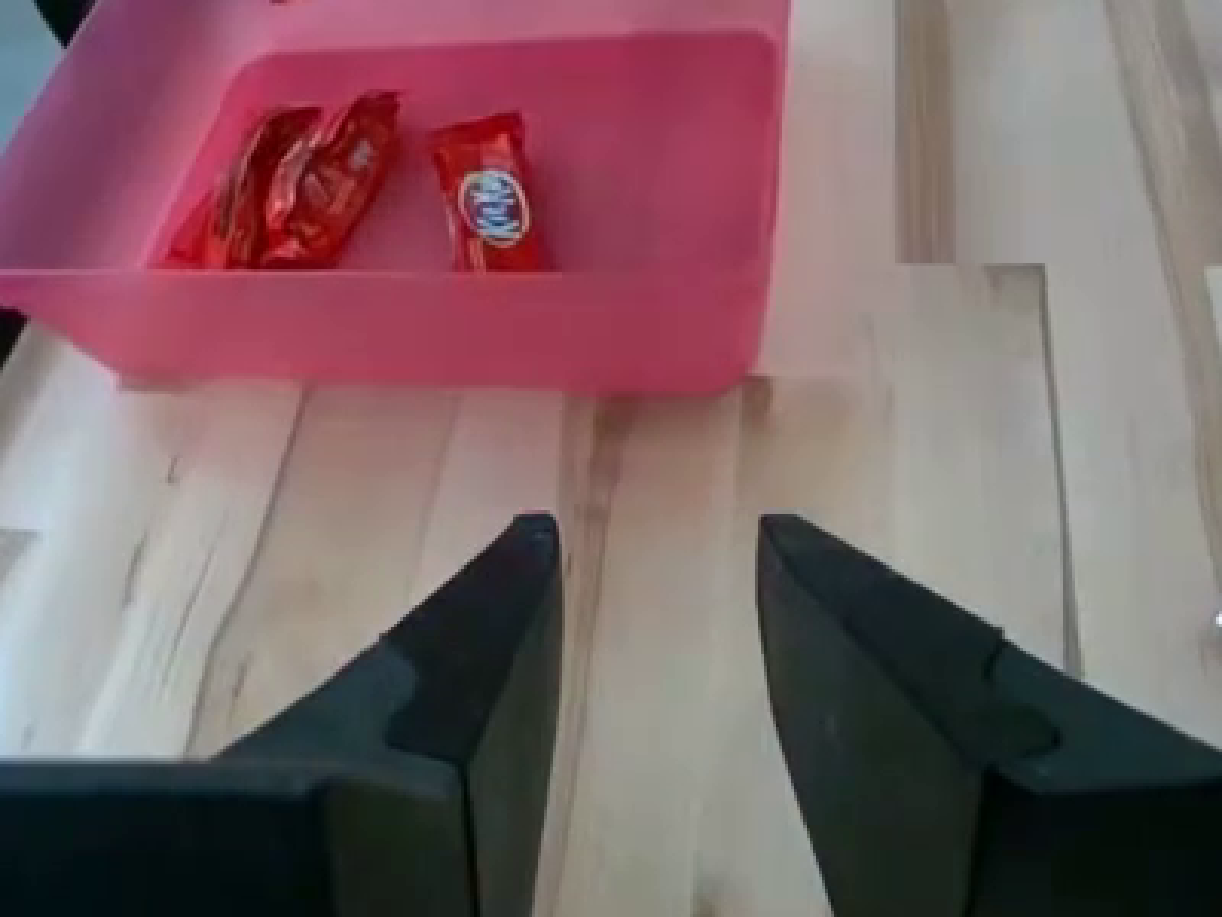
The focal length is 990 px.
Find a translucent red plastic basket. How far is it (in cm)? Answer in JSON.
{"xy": [478, 16], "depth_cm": 40.0}
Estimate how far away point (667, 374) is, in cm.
28.6
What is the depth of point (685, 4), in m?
0.376
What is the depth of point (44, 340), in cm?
36.6
